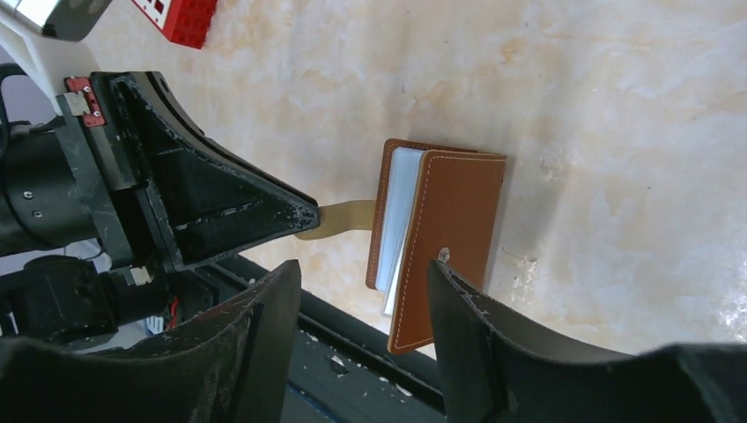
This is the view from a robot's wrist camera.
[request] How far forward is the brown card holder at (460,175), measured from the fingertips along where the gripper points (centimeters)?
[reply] 6.0 cm.
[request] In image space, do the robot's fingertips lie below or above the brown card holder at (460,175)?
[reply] Below.
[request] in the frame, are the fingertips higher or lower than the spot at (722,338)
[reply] Higher.
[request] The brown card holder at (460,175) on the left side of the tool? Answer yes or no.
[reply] No.
